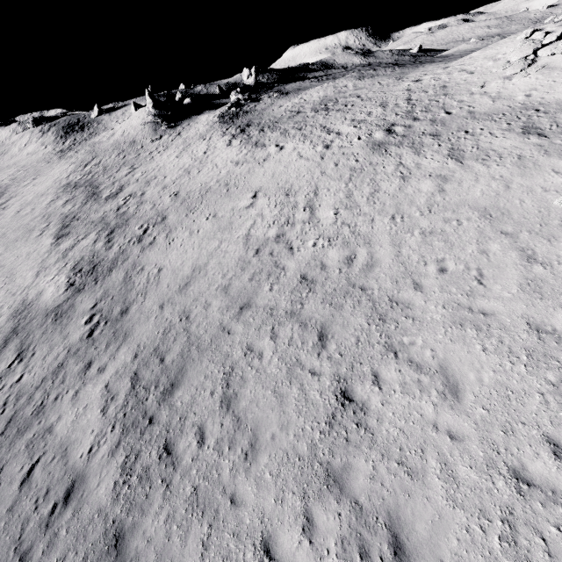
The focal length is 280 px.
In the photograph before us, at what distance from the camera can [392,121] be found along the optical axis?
21641mm

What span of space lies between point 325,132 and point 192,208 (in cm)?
1343

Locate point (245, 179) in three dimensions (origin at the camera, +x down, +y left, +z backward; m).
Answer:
(-8.12, 2.85, -22.50)

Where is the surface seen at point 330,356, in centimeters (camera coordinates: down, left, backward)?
(264, -172, -977)

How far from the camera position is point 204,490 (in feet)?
25.2

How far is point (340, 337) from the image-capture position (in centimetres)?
1022

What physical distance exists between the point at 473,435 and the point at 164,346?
11.1 metres

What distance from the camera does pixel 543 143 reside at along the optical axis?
13.9 m

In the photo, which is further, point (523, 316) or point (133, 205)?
point (133, 205)

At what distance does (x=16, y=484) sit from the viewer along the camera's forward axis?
29.6 feet

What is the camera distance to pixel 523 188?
487 inches

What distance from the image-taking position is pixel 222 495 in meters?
7.48

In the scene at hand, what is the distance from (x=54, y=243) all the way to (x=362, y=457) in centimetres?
2718

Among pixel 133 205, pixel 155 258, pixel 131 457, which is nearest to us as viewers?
pixel 131 457

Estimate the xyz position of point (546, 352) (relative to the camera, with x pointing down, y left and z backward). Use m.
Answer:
(1.95, -7.25, -7.67)

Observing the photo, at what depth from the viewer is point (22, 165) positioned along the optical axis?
2124 inches

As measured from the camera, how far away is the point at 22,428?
1069 cm

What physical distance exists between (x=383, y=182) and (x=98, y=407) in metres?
17.6

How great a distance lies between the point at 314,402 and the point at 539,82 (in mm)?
23873

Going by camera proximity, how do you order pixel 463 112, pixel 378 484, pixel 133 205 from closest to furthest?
pixel 378 484
pixel 463 112
pixel 133 205

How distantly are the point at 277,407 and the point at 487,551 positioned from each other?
18.2 ft

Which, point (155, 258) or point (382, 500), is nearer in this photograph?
point (382, 500)

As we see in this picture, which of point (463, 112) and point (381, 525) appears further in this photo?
point (463, 112)
